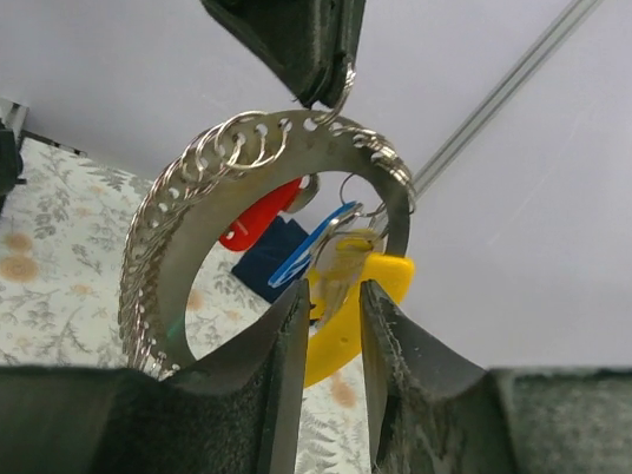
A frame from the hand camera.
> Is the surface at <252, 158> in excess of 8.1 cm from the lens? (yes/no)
Yes.
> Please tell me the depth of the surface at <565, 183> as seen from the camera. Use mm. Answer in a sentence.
The surface at <565, 183> is at a depth of 768 mm.
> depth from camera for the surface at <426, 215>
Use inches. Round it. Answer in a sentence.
The range from the camera to the surface at <426, 215> is 40 in.
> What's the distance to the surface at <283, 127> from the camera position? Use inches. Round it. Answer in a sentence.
The surface at <283, 127> has a depth from the camera of 5 in.
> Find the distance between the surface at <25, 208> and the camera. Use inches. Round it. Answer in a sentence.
The depth of the surface at <25, 208> is 23 in.
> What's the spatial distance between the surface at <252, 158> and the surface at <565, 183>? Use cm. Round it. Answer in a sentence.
As the crow flies, the surface at <252, 158> to the surface at <565, 183> is 78 cm.
